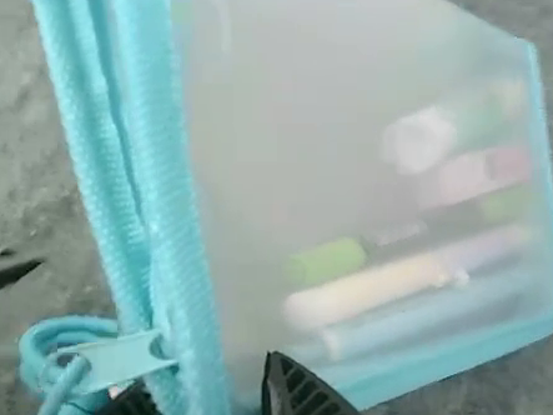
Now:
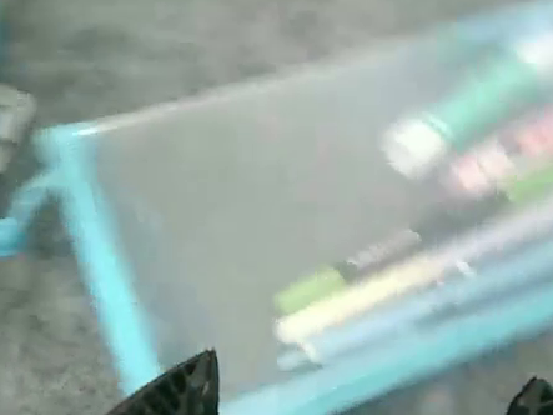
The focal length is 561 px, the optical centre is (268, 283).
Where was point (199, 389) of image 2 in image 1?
on the gripper
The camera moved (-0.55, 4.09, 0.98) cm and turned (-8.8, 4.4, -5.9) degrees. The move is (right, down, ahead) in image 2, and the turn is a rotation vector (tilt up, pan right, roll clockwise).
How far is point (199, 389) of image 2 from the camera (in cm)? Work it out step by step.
In image 1: it moves with the camera, so can't triangulate
Estimated depth ≈ 11.6 cm
